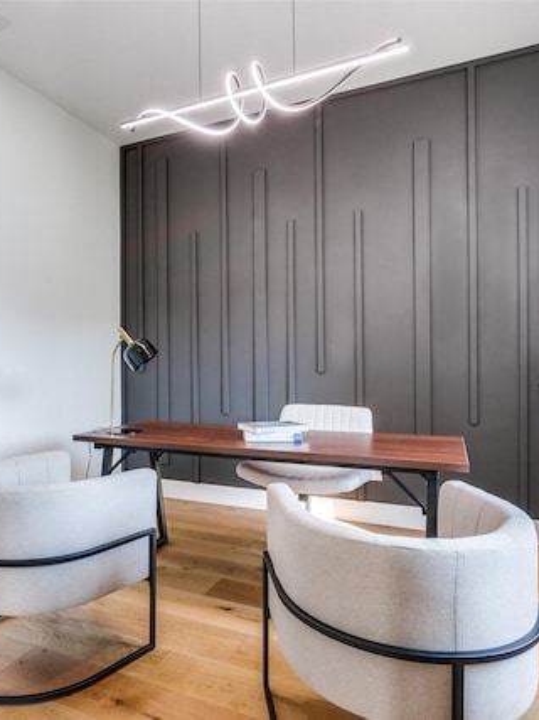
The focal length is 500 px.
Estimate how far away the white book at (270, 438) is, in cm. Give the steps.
Edges: (243, 438), (303, 438)
Real span ≈ 26.4 cm
Span in the image = 303 − 243 = 60 px
Depth = focal length × real span ÷ span in the image = 500 × 26.4 ÷ 60 = 220.0 cm
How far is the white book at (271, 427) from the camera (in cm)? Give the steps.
Edges: (238, 428), (305, 426)
Real span ≈ 30.0 cm
Span in the image = √((305 − 238)² + (428 − 426)²) = 67 px
Depth = focal length × real span ÷ span in the image = 500 × 30.0 ÷ 67 = 223.9 cm
